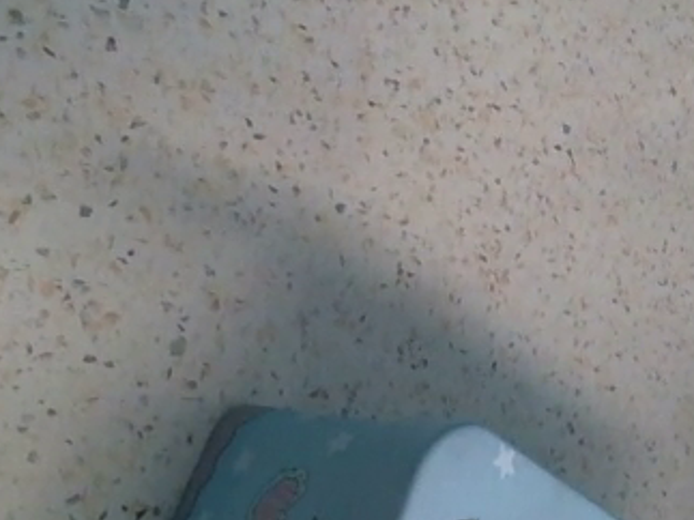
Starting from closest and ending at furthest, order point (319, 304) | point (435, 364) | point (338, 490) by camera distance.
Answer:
point (338, 490) → point (319, 304) → point (435, 364)

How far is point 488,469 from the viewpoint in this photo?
0.15 m

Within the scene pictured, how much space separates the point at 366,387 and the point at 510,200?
8.7 centimetres

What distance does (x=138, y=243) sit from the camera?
196mm

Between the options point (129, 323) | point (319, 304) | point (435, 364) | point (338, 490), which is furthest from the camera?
point (435, 364)

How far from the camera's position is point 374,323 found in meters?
0.24

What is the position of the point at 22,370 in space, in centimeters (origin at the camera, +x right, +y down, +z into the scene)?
(-7.0, 2.4, 17.7)

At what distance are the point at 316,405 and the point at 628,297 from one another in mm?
151

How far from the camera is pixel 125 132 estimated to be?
196mm

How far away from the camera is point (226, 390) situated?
0.21 meters

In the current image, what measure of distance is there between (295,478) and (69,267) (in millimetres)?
68

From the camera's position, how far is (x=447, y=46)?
0.878 feet

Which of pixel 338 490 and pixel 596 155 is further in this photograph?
pixel 596 155

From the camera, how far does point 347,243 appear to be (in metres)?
0.24

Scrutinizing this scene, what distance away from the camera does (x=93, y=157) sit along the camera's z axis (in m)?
0.19

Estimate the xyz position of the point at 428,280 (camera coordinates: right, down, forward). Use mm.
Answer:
(25, 6, 255)

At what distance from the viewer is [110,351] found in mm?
189

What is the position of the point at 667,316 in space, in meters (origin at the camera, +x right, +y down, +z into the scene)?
(0.127, 0.023, 0.337)

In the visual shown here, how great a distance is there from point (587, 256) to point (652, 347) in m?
0.05

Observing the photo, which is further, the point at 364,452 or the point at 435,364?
the point at 435,364

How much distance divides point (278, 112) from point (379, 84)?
39 mm

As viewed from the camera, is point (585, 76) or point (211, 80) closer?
point (211, 80)
